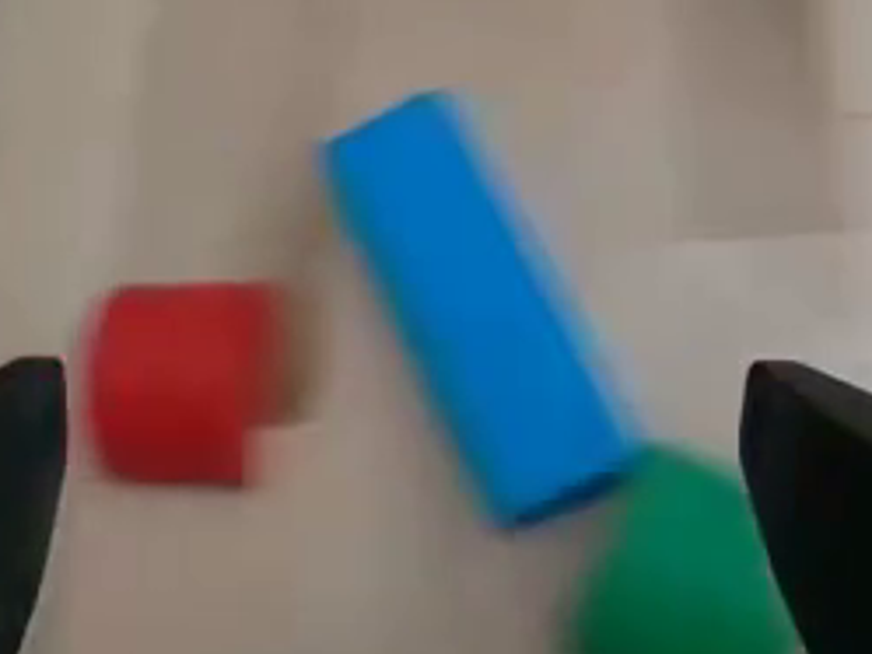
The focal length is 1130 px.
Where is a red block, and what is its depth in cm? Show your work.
Position in the image: (187, 351)
Edges: (185, 285), (185, 484)
Span in the image = 484 - 285 = 199 px
Real span ≈ 3.5 cm
Distance from the camera = focal length * real span / span in the image = 1130 * 3.5 / 199 = 19.9 cm
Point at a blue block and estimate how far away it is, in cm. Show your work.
Position in the image: (495, 337)
Edges: (384, 113), (576, 498)
Span in the image = sqrt((576 - 384)^2 + (498 - 113)^2) = 430 px
Real span ≈ 7.5 cm
Distance from the camera = focal length * real span / span in the image = 1130 * 7.5 / 430 = 19.7 cm
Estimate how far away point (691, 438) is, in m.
0.181
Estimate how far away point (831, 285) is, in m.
0.183
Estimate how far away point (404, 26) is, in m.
0.229
